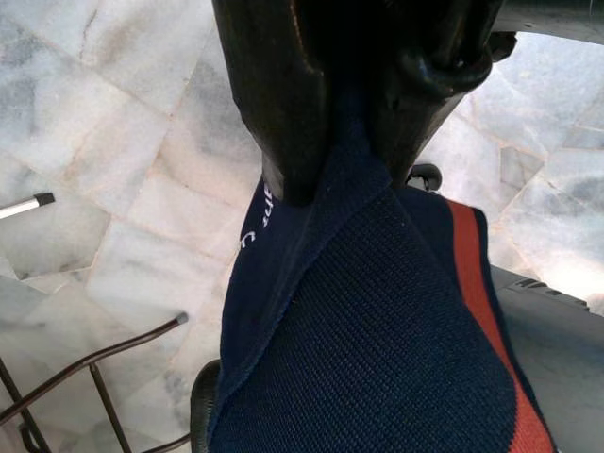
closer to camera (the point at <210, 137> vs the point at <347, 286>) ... the point at <347, 286>
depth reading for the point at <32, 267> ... 86.9 centimeters
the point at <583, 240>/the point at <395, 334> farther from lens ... the point at <583, 240>
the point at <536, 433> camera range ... 7.0 centimeters
